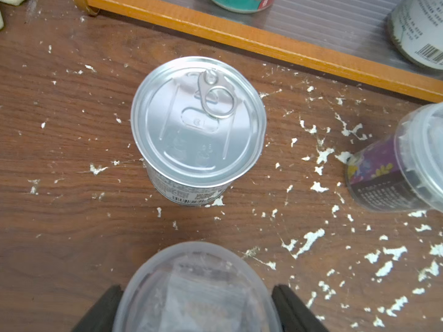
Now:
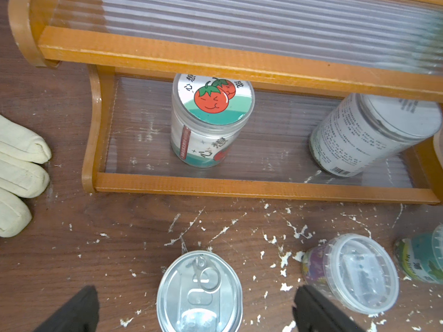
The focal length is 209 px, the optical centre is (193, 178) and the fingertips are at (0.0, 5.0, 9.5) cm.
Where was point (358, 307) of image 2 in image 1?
out of view
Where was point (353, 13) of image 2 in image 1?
out of view
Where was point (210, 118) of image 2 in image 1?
out of view
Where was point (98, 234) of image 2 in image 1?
[82, 64]
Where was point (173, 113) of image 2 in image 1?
out of view
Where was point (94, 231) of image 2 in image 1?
[78, 60]
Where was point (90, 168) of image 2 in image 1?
out of view
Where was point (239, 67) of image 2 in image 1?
out of view
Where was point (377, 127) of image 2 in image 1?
out of view
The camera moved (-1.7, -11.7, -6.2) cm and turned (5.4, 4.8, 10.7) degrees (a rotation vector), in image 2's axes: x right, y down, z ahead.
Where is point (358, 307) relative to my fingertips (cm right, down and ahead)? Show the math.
Match in image 1: out of view, so can't triangulate
Depth ≈ 19.3 cm
Right of the camera ≈ 15.3 cm
Down from the camera ≈ 11.3 cm
From the fingertips = (right, down, depth) − fingertips = (15.3, 11.3, 19.3) − (0.0, 5.0, 9.5) = (15.3, 6.3, 9.8) cm
Between the fingers? no
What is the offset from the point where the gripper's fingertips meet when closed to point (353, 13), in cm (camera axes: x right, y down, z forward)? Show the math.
Match in image 1: out of view, so can't triangulate
Depth ≈ 19.7 cm
Right of the camera ≈ 15.2 cm
Down from the camera ≈ -14.7 cm
From the fingertips = (right, down, depth) − fingertips = (15.2, -14.7, 19.7) − (0.0, 5.0, 9.5) = (15.2, -19.7, 10.2) cm
Between the fingers? no
